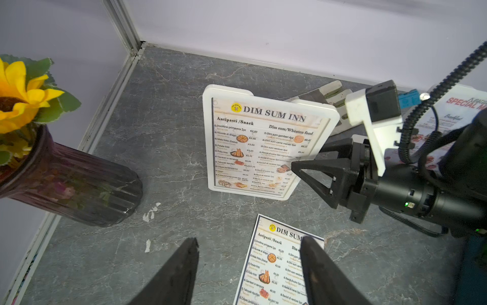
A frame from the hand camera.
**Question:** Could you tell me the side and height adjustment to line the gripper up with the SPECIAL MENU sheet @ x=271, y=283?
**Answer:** Right by 4.7cm, down by 25.1cm.

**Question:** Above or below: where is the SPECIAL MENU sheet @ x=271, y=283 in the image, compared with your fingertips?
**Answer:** Below.

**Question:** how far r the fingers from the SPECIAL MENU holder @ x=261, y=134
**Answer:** 16.2cm.

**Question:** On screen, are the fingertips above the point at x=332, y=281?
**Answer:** Yes.

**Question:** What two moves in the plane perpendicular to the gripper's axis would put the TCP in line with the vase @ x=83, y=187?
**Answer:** Left by 23.1cm, down by 6.7cm.

